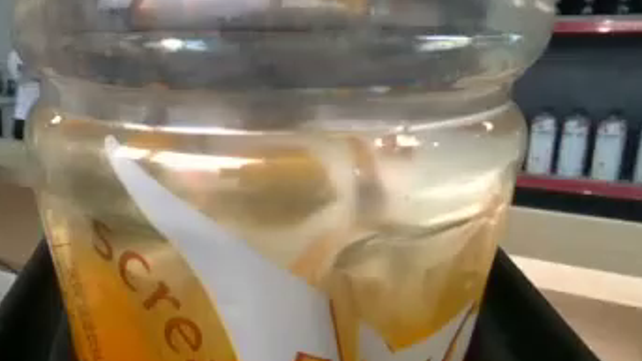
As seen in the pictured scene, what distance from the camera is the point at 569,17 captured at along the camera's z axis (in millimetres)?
1641

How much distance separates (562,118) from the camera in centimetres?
189.5

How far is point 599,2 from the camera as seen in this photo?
1682 mm

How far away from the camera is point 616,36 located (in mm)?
1781

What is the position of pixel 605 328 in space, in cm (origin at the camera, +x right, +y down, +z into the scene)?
(20.0, 10.7, 46.7)

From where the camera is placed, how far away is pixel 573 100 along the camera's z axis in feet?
6.152

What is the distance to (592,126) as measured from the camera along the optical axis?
185.2cm

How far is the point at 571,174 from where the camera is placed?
1.761 metres

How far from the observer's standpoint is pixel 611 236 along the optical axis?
44.0 cm

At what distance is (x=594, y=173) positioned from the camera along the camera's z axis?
174.2 centimetres
